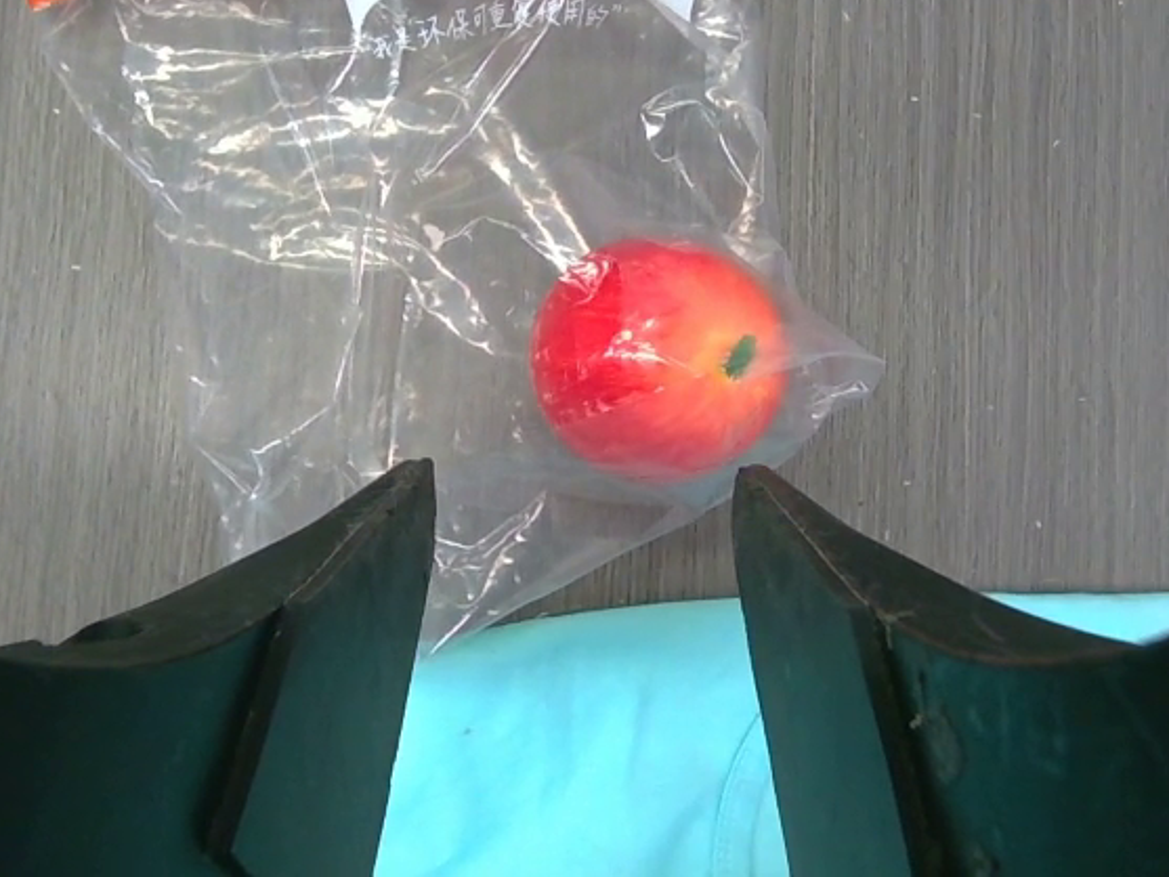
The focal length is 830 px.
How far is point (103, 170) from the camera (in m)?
0.29
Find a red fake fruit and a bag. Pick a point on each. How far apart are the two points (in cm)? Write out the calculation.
Red fake fruit: at (657, 347), depth ≈ 23.3 cm
Bag: at (439, 126), depth ≈ 30.3 cm
Offset in the image plane ≈ 11.2 cm
Depth offset = 30.3 − 23.3 = 7.0 cm
Total distance = √(offset in the image plane² + depth offset²) = √(11.2² + 7.0²) = 13.2 cm
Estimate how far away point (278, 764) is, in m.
0.08
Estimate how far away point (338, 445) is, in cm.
29.1
